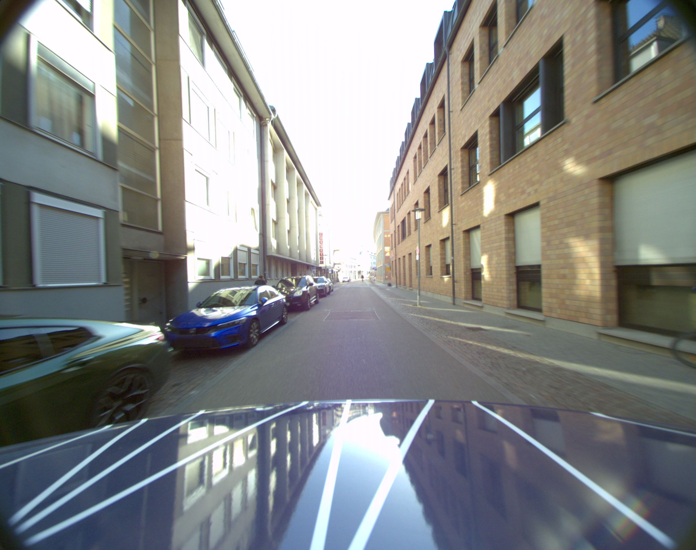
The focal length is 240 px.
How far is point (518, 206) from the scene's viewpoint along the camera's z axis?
24.3ft

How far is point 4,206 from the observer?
388 centimetres

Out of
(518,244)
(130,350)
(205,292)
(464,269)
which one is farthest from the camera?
(464,269)

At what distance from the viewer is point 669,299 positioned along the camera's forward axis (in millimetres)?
4523

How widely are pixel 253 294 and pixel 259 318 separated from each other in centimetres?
98

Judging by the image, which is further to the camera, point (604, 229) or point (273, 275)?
point (273, 275)

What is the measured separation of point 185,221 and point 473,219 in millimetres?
10744

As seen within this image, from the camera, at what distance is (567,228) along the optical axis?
5.84m

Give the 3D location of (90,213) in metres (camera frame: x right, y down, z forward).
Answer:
(-5.47, -1.35, 5.17)

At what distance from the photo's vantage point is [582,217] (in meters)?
5.46

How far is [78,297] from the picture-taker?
488 centimetres

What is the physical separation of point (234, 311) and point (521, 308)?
8.83 meters

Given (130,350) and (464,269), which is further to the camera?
(464,269)

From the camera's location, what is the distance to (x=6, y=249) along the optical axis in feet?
12.7

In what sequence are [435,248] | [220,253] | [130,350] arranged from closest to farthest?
[130,350], [220,253], [435,248]

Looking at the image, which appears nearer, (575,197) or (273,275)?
(575,197)

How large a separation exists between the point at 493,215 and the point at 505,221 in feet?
2.25

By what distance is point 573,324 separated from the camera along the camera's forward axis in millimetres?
5761

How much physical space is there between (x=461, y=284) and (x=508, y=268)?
3.36 m

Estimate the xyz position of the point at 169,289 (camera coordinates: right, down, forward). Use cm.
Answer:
(-589, 38, 800)

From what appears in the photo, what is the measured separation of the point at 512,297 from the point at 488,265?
1524 millimetres

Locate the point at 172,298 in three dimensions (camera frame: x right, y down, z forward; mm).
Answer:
(-5807, 688, 8014)

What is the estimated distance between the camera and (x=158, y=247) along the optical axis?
7909mm
